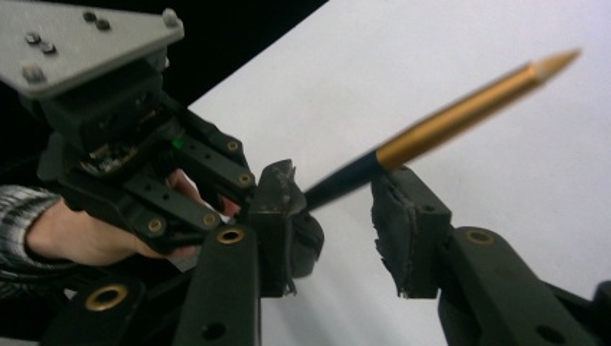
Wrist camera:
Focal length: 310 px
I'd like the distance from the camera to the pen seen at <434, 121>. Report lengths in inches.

2.6

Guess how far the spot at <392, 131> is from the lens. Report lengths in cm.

27.6

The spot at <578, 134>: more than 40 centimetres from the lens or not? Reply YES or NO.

NO.

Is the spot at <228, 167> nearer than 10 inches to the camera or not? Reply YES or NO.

YES.

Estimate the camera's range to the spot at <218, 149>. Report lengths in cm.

16.4

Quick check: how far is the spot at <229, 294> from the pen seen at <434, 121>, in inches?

2.1

